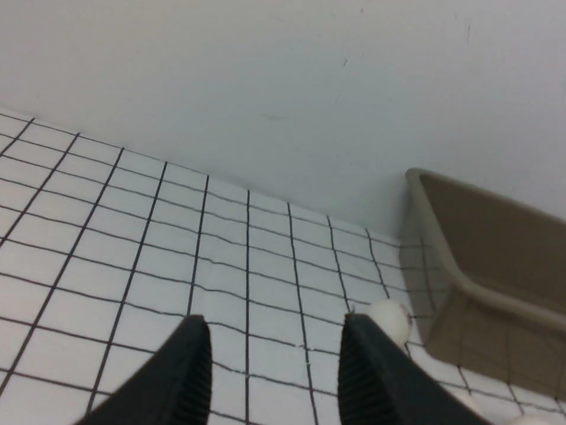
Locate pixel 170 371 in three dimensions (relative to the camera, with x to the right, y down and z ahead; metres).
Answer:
(-0.019, 0.027, 0.088)

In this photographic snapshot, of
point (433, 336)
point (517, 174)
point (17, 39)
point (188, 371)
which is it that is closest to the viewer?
point (188, 371)

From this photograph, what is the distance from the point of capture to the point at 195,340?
0.327 feet

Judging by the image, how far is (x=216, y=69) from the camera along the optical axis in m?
0.544

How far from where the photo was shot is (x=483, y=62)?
54.1 cm

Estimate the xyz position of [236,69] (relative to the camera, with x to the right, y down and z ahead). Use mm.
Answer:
(-48, -146, 544)

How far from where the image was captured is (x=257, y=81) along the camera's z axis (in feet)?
1.806

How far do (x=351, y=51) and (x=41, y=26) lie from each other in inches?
12.09

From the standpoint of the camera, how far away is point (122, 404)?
0.258ft

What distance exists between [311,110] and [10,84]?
315mm

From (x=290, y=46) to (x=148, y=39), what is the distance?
0.141 meters

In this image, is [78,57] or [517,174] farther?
[517,174]

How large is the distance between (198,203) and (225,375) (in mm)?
218

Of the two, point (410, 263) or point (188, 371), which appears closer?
point (188, 371)

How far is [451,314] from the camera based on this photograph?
17.01 inches

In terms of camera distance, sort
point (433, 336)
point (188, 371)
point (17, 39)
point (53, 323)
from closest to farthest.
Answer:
point (188, 371), point (53, 323), point (433, 336), point (17, 39)

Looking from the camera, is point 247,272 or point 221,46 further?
point 221,46

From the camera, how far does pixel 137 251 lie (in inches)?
17.23

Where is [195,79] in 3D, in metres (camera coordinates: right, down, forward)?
(-0.090, -0.137, 0.549)

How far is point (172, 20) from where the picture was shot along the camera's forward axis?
0.521 m

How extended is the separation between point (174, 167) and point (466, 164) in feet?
1.054

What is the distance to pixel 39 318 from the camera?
0.343 metres

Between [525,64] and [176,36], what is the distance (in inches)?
13.70
